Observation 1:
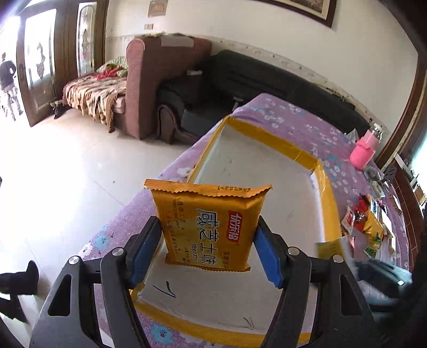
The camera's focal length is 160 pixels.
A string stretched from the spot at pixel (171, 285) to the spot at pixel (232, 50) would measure 1.93 m.
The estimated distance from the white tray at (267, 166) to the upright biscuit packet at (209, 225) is 0.22 m.
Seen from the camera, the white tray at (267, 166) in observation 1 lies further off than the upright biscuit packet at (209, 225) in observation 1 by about 0.19 m.
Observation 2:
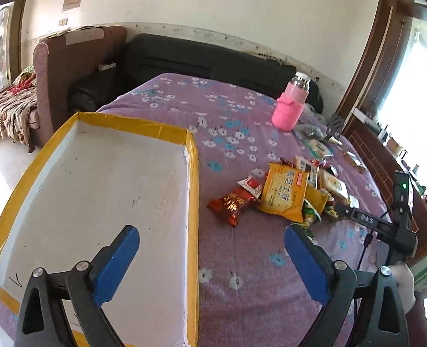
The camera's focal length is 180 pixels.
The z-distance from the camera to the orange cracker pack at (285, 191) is 0.28 m.
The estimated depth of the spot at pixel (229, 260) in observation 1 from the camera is 0.11 m.
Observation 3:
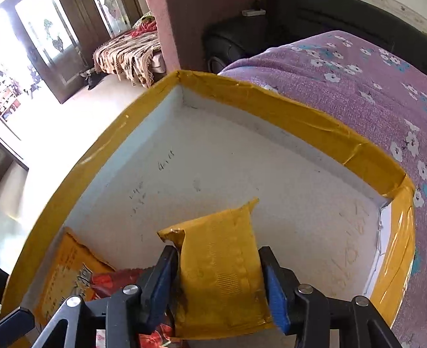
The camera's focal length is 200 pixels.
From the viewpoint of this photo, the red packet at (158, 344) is 0.08 m away.
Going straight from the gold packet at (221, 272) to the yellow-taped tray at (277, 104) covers 0.12 m.
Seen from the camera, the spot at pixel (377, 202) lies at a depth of 0.12 m.
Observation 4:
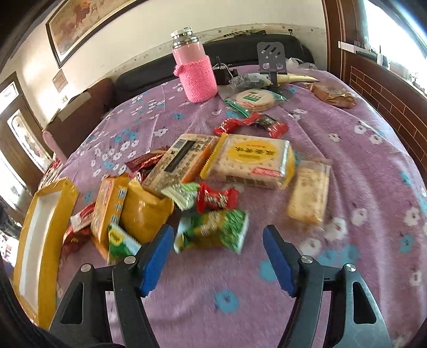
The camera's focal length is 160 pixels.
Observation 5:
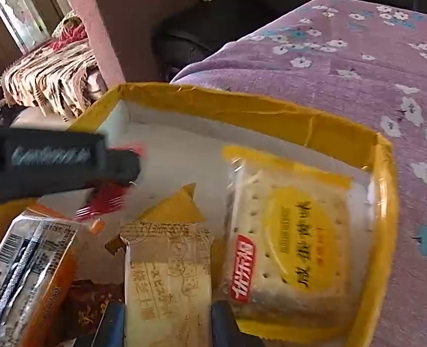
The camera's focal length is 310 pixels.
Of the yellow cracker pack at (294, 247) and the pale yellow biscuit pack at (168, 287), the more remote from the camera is the yellow cracker pack.
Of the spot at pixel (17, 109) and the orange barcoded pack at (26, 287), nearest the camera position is the orange barcoded pack at (26, 287).
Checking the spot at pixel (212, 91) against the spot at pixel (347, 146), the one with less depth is the spot at pixel (347, 146).
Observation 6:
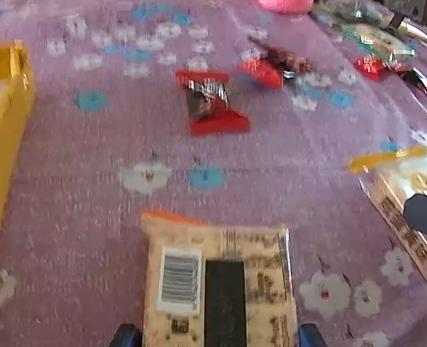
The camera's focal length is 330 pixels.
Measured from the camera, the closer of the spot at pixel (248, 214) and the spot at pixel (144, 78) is the spot at pixel (248, 214).
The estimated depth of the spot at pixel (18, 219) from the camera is 0.15 m.
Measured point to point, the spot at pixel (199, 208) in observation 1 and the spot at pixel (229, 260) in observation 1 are 0.05 m apart.
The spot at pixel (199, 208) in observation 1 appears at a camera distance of 0.09 m.
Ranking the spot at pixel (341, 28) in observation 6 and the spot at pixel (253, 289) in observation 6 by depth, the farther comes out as the spot at pixel (341, 28) in observation 6.
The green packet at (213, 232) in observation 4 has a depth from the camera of 0.13 m.
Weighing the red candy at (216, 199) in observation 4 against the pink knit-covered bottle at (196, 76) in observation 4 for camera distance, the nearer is the red candy.
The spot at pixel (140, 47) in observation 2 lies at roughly 1.22 m from the camera.
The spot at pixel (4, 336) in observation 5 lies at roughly 0.11 m from the camera.
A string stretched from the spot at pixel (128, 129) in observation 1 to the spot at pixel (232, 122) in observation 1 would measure 1.35 m.
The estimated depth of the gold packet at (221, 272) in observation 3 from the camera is 0.09 m.
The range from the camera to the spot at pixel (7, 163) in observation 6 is 0.15 m.
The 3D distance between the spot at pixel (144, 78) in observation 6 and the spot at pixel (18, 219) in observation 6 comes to 0.14 m.
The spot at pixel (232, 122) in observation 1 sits 0.29 m from the camera.
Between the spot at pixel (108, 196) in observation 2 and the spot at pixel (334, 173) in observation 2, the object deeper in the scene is the spot at pixel (334, 173) in observation 2.
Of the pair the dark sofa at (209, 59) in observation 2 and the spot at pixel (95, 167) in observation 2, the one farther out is the dark sofa at (209, 59) in observation 2.
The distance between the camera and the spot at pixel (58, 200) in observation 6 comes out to 0.16 m.
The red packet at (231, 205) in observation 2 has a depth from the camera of 0.25 m.
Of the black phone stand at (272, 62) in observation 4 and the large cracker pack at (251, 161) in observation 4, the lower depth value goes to the large cracker pack.
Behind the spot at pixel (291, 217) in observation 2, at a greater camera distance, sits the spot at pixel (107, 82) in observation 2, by 0.84 m.
